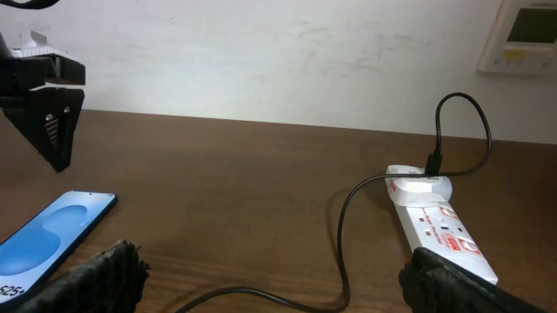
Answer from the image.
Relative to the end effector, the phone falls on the left.
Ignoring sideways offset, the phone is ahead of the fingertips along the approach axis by 15.1 centimeters.
